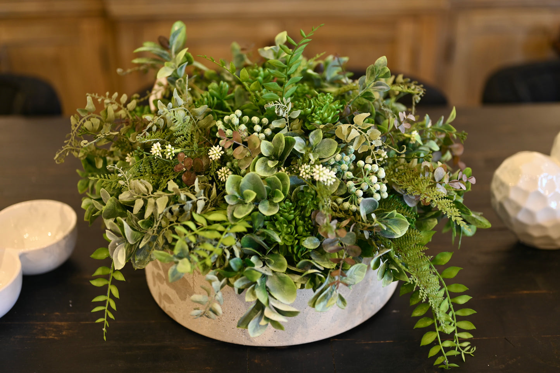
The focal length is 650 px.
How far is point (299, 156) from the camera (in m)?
0.75
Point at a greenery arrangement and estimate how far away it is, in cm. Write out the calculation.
Position in the image: (277, 183)
Endpoints: (69, 136), (485, 227)
Span in pixels = sqrt((485 - 69)**2 + (227 - 136)**2) = 426 px
Actual span ~ 49.2 cm
Depth = focal length * actual span / span in pixels = 650 * 49.2 / 426 = 75.1 cm
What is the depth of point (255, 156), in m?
0.74
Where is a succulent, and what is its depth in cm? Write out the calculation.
Position in the image: (255, 194)
Endpoints: (226, 201), (289, 186)
Span in pixels = sqrt((289 - 226)**2 + (201 - 186)**2) = 65 px
Actual span ~ 7.0 cm
Depth = focal length * actual span / span in pixels = 650 * 7.0 / 65 = 70.0 cm
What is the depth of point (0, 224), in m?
0.95
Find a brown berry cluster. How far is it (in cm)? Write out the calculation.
Position in the image: (191, 167)
Endpoints: (174, 171), (209, 162)
Span in pixels = sqrt((209 - 174)**2 + (171 - 162)**2) = 36 px
Actual span ~ 4.1 cm
Depth = focal length * actual span / span in pixels = 650 * 4.1 / 36 = 74.0 cm
